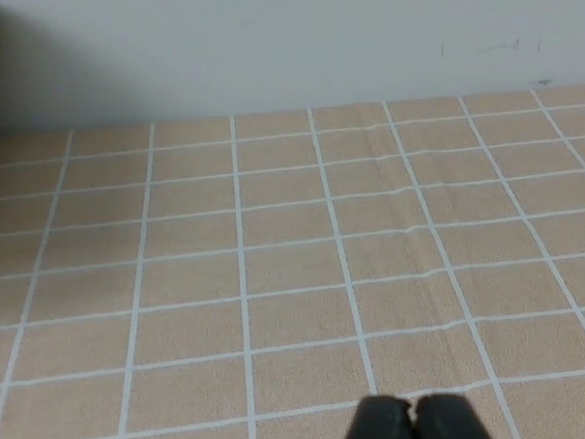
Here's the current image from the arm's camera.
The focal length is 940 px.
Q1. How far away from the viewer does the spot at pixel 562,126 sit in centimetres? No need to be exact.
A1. 55 centimetres

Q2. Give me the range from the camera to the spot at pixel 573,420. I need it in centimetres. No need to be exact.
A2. 35 centimetres

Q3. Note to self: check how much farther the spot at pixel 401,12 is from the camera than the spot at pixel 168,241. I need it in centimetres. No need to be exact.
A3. 10 centimetres

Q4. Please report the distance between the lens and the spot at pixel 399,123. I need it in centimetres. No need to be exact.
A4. 57 centimetres

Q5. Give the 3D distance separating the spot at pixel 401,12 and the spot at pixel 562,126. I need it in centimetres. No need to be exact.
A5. 12 centimetres

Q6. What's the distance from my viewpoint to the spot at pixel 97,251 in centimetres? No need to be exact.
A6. 48 centimetres

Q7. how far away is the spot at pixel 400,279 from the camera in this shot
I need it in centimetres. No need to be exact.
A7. 43 centimetres

